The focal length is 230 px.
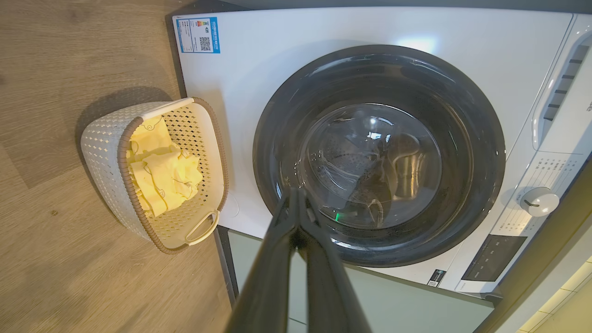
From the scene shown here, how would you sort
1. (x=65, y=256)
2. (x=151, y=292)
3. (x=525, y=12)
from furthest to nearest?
(x=151, y=292), (x=65, y=256), (x=525, y=12)

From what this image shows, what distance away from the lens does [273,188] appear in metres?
0.549

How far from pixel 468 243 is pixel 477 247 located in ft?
0.069

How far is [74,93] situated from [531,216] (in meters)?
0.850

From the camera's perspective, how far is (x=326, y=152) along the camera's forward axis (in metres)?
0.513

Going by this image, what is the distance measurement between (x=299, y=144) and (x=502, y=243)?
465 mm

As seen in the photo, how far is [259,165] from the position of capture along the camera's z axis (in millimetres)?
531

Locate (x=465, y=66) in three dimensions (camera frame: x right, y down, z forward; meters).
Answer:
(0.265, -0.151, 0.346)

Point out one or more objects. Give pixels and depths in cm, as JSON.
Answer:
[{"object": "white dial", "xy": [539, 202], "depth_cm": 37.2}]

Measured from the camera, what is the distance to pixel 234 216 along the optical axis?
0.712 meters

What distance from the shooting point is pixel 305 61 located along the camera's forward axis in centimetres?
42.8

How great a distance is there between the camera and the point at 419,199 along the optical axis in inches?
18.88

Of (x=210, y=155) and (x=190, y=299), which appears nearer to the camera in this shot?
(x=210, y=155)

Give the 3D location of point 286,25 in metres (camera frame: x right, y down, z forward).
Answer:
(-0.020, -0.253, 0.414)

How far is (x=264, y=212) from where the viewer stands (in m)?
0.652

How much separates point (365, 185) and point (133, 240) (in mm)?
552

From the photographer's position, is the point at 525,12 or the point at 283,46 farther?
the point at 283,46

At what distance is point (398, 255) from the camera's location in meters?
0.513
